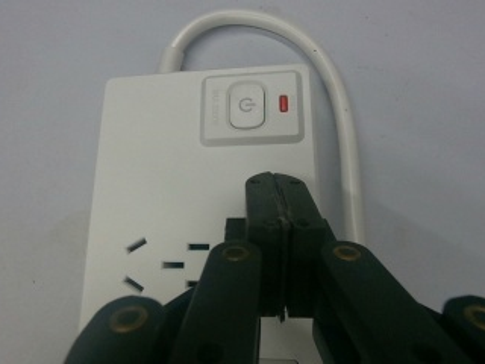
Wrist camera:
<question>What's the grasp width for the power button at (x=244, y=106), in m?</question>
<answer>0.013</answer>
<question>Need depth of the lit red indicator at (x=284, y=100) from the camera. In m, please.</question>
<answer>0.123</answer>
<question>distance from camera to the power button at (x=244, y=106), in m?</question>
<answer>0.124</answer>
